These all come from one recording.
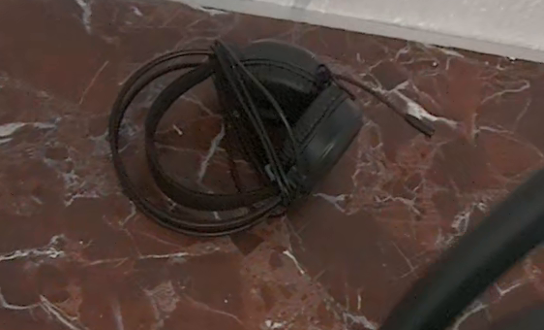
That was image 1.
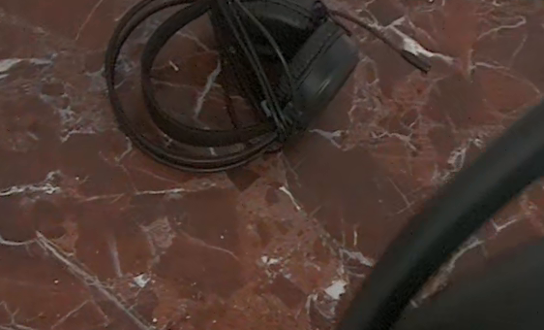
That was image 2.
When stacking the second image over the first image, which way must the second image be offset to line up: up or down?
down
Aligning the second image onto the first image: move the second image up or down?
down
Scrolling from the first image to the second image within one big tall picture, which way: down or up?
down
